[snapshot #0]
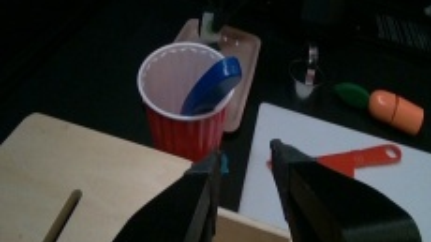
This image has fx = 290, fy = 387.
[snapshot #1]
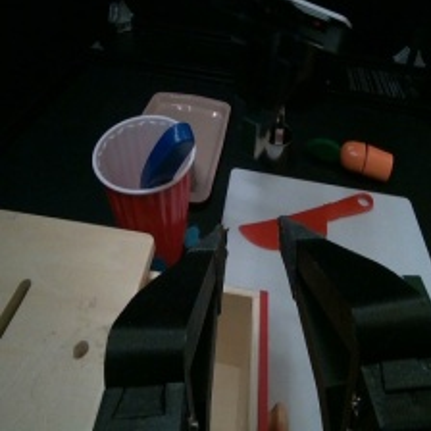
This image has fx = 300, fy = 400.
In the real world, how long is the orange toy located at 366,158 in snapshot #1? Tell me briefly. Around 6.9 cm long.
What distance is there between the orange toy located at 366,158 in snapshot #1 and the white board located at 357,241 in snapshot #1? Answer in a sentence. That's roughly 9.8 cm.
